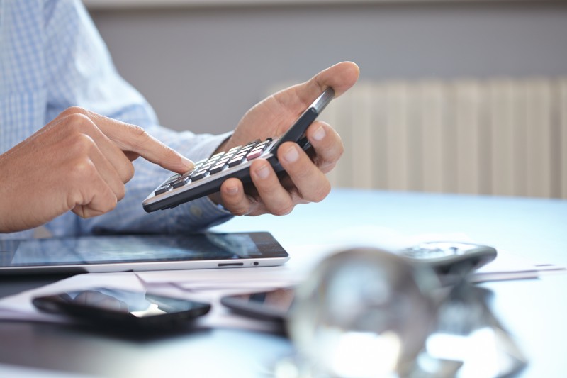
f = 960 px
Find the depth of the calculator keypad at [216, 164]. 742 mm.
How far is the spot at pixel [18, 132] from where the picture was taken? 1025 mm.
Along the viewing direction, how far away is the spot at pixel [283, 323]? 519 mm.
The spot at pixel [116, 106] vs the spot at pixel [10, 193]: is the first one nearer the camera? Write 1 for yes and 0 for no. 0
